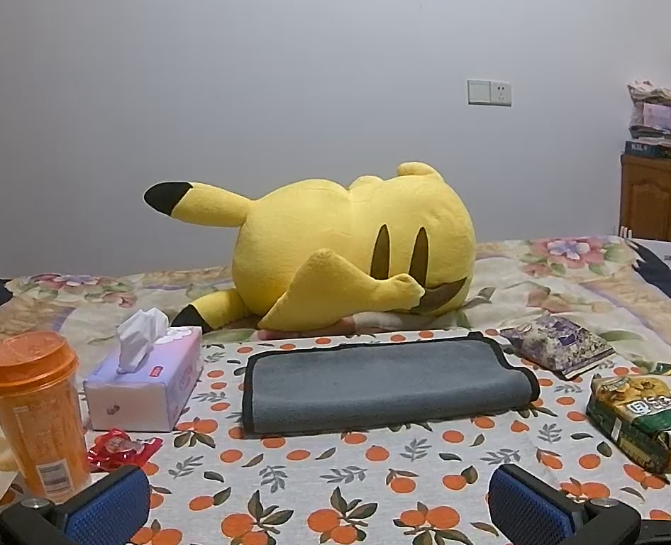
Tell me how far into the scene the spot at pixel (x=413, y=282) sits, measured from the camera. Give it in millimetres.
772
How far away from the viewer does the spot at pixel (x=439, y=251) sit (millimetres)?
802
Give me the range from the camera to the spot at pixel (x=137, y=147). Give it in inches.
69.5
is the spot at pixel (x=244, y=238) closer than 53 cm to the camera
no
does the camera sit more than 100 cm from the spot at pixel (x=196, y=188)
no
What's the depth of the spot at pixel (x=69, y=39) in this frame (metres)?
1.631
